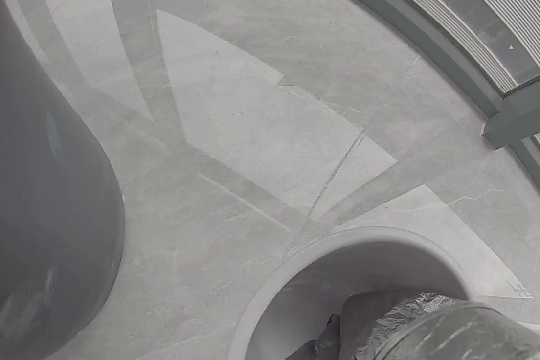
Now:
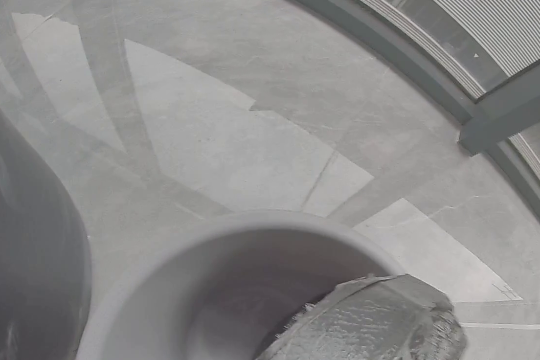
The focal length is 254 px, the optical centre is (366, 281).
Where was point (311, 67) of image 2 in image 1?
[344, 50]
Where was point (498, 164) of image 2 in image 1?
[521, 160]
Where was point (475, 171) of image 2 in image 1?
[497, 165]
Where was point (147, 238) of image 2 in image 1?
[178, 203]
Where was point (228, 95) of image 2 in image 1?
[262, 72]
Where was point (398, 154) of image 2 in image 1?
[423, 141]
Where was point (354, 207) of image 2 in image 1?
[376, 189]
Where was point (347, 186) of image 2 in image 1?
[370, 168]
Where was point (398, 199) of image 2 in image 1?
[419, 185]
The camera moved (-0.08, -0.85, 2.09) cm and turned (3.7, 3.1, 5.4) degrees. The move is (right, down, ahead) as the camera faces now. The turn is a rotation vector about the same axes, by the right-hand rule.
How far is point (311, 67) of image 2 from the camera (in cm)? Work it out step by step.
Match in image 1: (344, 50)
Lens distortion: too large to triangulate
Depth: about 41.3 cm
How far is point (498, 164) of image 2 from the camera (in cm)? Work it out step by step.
Match in image 1: (521, 160)
Lens distortion: too large to triangulate
Depth: about 70.5 cm
